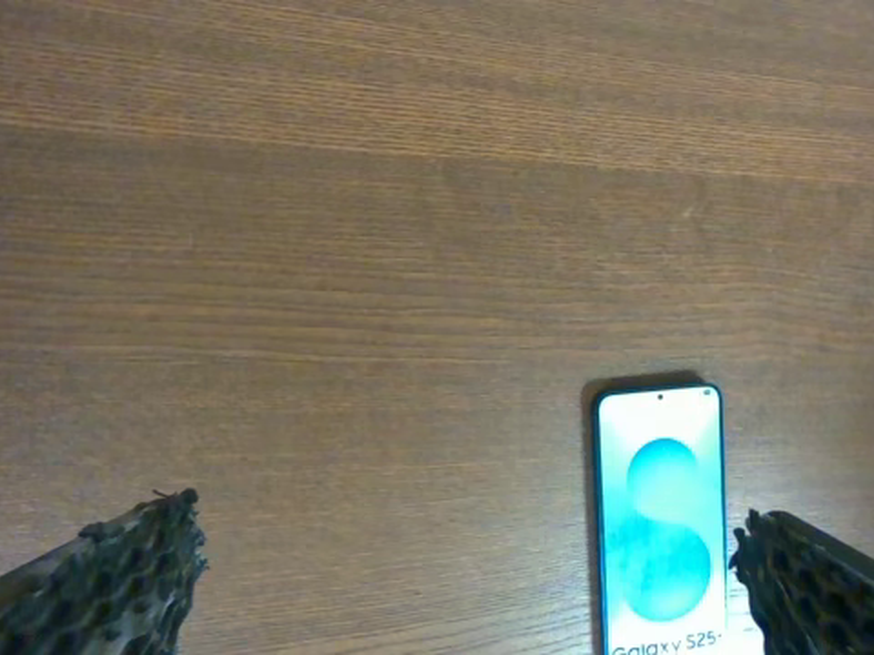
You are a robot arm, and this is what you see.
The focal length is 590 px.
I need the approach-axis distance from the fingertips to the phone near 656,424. 195 millimeters.
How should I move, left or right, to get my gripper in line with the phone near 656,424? Right.
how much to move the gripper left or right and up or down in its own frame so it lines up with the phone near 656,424 95 millimeters right and 116 millimeters down.
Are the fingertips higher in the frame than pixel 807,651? Yes.
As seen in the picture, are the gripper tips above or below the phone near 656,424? Below.
